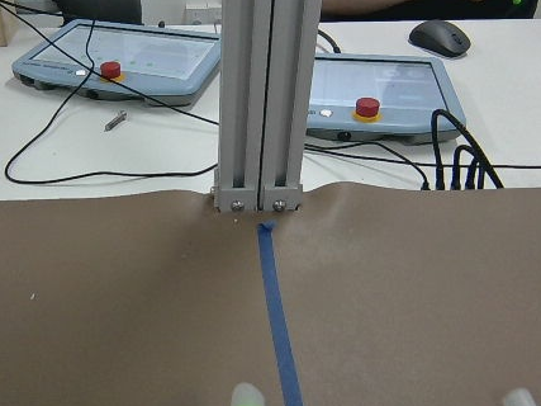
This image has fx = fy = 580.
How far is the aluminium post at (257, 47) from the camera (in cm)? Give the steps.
Real size ≈ 6.1 cm
Opposite edges: (222, 46), (315, 49)
Apparent size = √((315 − 222)² + (49 − 46)²) = 93 px
Distance = focal length × real size / apparent size = 580 × 6.1 / 93 = 38.0 cm
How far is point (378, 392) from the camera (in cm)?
33.0
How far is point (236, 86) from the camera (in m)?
0.40
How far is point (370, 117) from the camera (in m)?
0.74
